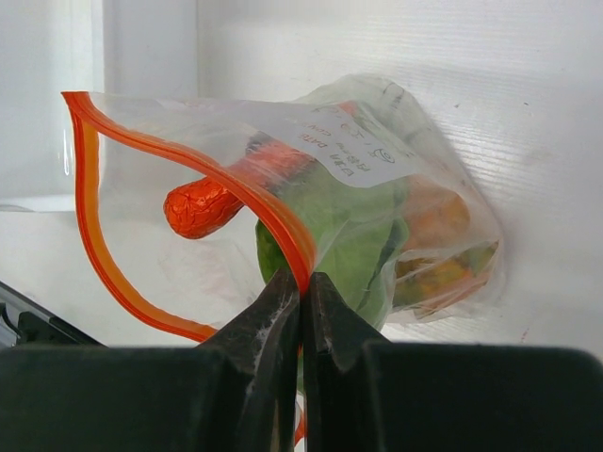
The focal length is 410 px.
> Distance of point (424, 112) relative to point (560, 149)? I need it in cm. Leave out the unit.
10.4
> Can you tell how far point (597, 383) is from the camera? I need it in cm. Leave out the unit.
3.2
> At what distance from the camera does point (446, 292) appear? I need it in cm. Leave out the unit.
31.6
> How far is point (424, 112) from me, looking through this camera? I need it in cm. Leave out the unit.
33.3
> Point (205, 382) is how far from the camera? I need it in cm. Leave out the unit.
3.9
